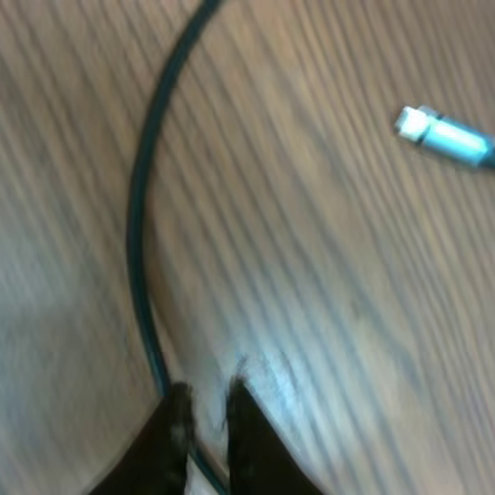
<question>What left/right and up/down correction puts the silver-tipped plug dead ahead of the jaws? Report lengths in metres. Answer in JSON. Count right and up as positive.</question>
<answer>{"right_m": 0.076, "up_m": 0.041}</answer>
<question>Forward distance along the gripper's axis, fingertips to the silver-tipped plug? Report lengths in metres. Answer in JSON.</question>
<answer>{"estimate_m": 0.080}</answer>
